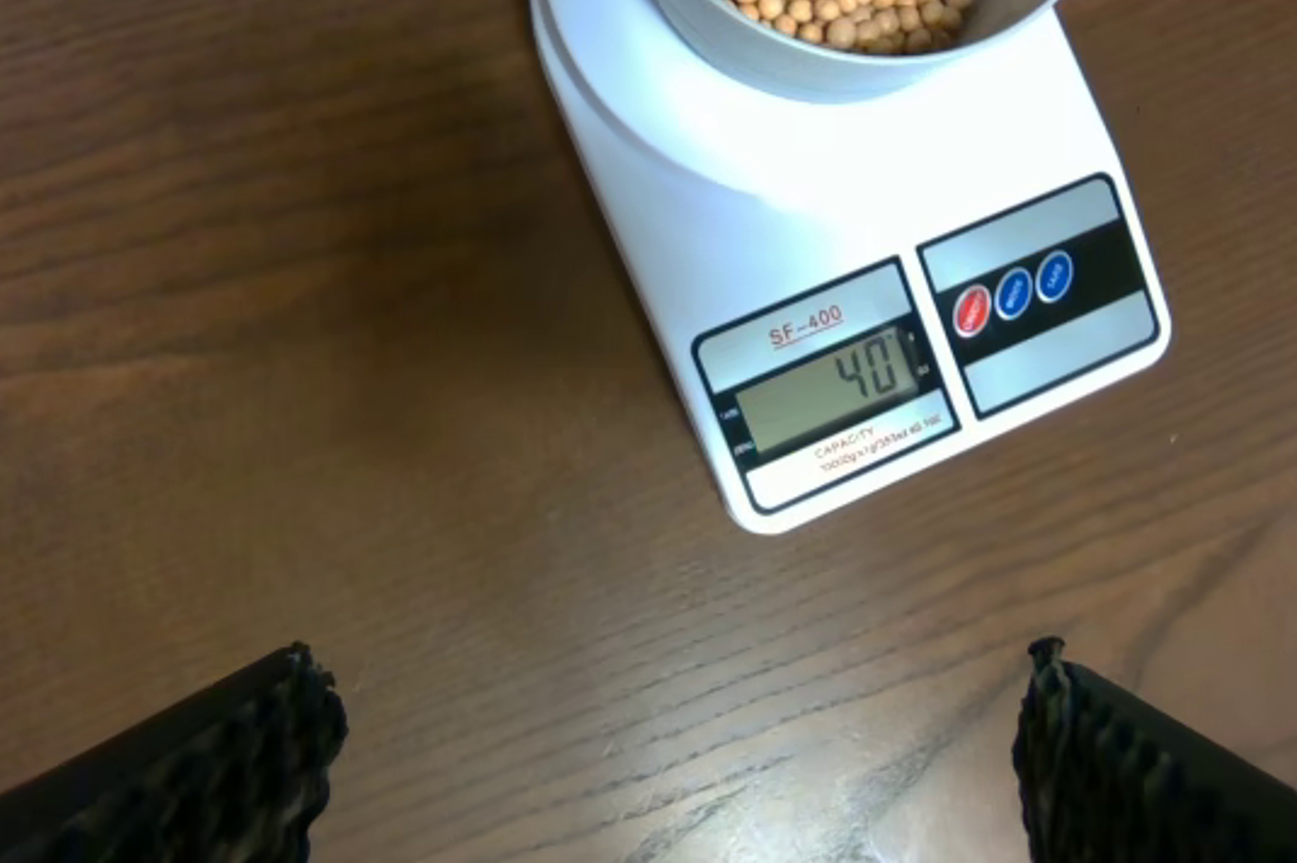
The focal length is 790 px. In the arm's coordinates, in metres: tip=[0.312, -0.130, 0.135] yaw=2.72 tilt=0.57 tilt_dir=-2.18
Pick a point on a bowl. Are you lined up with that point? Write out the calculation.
Bowl: pixel (810, 73)
Where the gripper would land: (624, 587)
Gap right in the image ≈ 0.035 m
Gap up in the image ≈ 0.119 m
Image right, in the arm's axes = (cos(yaw), sin(yaw)) = (cos(2.72), sin(2.72)) = (-0.912, 0.409)
Image up, in the arm's axes = (-sin(yaw), cos(yaw)) = (-0.409, -0.912)
Move = gap right · image right + gap up · image up = 0.035 · (-0.912, 0.409) + 0.119 · (-0.409, -0.912) = (-0.081, -0.094) m
Goal = tip + move = (0.312, -0.130) + (-0.081, -0.094) = (0.231, -0.224) m
Length of the move = √((-0.081)² + (-0.094)²) = 0.124 m
Lined up (within 0.02 m)? 0.124 ≥ 0.02, so no
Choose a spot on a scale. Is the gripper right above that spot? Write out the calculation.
Scale: pixel (886, 255)
Where the gripper would land: (624, 587)
Gap right in the image ≈ 0.073 m
Gap up in the image ≈ 0.096 m
Image right, in the arm's axes = (cos(yaw), sin(yaw)) = (cos(2.72), sin(2.72)) = (-0.912, 0.409)
Image up, in the arm's axes = (-sin(yaw), cos(yaw)) = (-0.409, -0.912)
Move = gap right · image right + gap up · image up = 0.073 · (-0.912, 0.409) + 0.096 · (-0.409, -0.912) = (-0.106, -0.058) m
Goal = tip + move = (0.312, -0.130) + (-0.106, -0.058) = (0.206, -0.188) m
Length of the move = √((-0.106)² + (-0.058)²) = 0.121 m
Lined up (within 0.02 m)? 0.121 ≥ 0.02, so no
